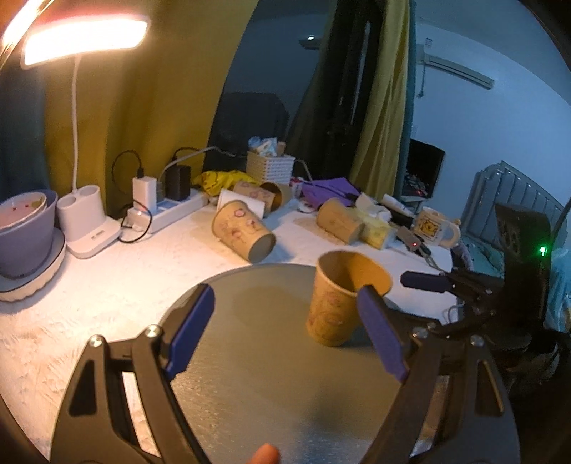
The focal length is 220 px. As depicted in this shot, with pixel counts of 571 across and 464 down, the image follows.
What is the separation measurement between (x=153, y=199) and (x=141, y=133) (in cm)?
13.1

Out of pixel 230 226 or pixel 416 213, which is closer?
pixel 230 226

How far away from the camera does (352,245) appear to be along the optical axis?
425mm

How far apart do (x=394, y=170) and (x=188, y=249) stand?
118.3cm

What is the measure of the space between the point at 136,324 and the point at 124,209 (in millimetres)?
268

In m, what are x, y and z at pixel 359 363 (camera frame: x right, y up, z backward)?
(0.078, -0.138, -0.187)

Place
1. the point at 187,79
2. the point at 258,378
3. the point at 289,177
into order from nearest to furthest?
the point at 258,378 < the point at 187,79 < the point at 289,177

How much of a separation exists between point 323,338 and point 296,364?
0.129 ft

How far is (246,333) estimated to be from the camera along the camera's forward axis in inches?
8.00

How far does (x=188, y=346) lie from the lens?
0.075 m

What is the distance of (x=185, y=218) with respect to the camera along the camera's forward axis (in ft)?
1.308

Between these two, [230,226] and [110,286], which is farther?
[230,226]

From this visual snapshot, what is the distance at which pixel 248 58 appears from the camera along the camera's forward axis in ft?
1.718

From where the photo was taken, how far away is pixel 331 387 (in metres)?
0.160

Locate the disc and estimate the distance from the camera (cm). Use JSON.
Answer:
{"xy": [271, 386], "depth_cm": 15.5}

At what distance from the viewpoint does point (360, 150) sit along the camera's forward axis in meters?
1.084

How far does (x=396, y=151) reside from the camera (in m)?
1.075

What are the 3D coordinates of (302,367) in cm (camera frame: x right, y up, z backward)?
(1.7, -12.9, -17.8)
